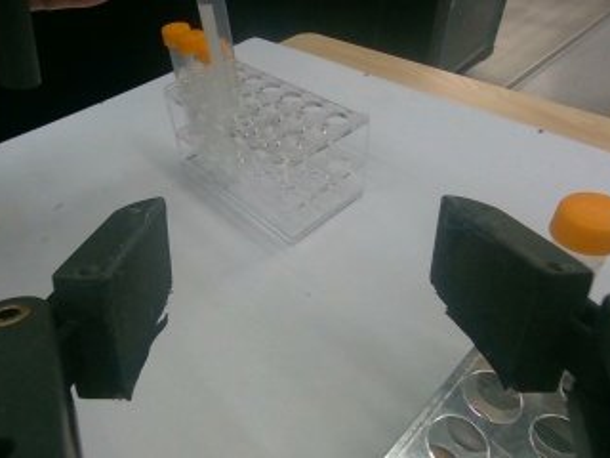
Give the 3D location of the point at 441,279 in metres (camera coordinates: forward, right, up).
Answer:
(0.104, 0.033, -0.012)

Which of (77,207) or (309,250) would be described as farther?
(77,207)

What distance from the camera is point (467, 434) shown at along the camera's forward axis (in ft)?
0.474

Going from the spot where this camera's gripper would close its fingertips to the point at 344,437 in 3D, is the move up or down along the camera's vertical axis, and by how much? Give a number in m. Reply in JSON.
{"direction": "down", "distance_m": 0.100}

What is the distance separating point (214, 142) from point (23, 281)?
0.580 ft

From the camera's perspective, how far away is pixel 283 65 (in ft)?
1.734

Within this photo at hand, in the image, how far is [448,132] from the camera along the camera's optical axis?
40.8 centimetres

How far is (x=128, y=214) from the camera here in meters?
0.089

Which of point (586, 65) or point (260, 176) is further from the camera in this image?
point (586, 65)

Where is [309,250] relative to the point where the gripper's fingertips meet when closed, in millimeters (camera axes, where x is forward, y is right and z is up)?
(191, 3, -9)

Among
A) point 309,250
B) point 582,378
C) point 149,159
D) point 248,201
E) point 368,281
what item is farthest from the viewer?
point 149,159

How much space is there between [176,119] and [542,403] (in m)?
0.325

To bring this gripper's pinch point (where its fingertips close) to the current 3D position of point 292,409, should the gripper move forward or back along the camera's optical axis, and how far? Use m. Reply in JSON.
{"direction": "forward", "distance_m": 0.110}

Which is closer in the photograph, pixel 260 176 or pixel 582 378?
pixel 582 378

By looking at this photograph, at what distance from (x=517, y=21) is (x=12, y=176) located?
286.8 cm

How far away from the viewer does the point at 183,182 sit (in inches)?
14.30

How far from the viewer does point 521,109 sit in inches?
18.64

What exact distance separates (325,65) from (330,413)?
428mm

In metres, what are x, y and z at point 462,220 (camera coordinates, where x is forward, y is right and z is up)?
(0.095, 0.035, 0.002)

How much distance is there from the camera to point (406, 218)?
0.325 meters

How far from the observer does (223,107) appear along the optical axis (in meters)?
0.299

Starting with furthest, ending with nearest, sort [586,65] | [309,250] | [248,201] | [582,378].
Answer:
[586,65]
[248,201]
[309,250]
[582,378]

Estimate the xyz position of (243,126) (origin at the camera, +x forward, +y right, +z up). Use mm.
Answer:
(297, -45, 74)

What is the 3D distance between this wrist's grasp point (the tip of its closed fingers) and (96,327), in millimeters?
58

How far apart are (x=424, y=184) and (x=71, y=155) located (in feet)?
1.111

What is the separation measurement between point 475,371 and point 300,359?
108mm

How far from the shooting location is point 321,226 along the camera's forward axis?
321 millimetres
